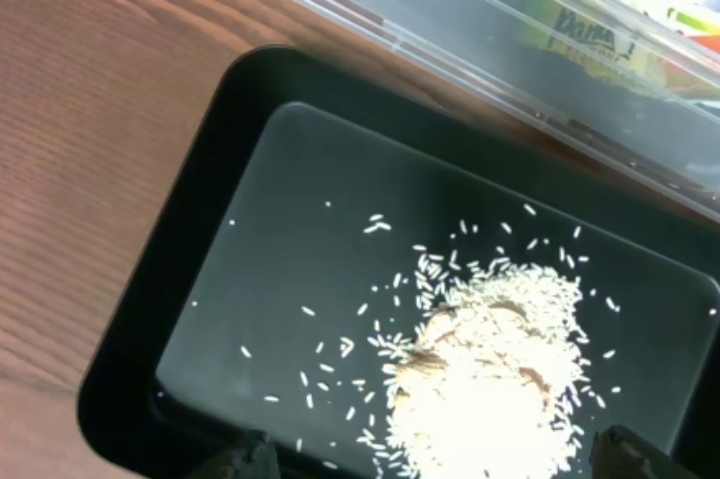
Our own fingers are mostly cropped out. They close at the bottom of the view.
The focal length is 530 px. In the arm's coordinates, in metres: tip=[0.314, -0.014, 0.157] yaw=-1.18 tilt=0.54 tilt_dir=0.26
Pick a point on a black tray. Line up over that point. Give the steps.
Black tray: pixel (197, 301)
Spot straight below the gripper: (400, 365)
Offset right in the picture ≈ -0.097 m
Offset up in the picture ≈ 0.030 m
Picture right, in the arm's axes = (cos(yaw), sin(yaw)) = (cos(-1.18), sin(-1.18)) = (0.381, -0.925)
Picture up, in the arm's axes = (-sin(yaw), cos(yaw)) = (0.925, 0.381)
Move = offset right × picture right + offset up × picture up = -0.097 × (0.381, -0.925) + 0.030 × (0.925, 0.381) = (-0.009, 0.101) m
Target = tip + move = (0.314, -0.014) + (-0.009, 0.101) = (0.305, 0.087) m
Distance to move = √((-0.009)² + 0.101²) = 0.101 m
Lined up before moving (within 0.02 m)? 0.101 ≥ 0.02, so no
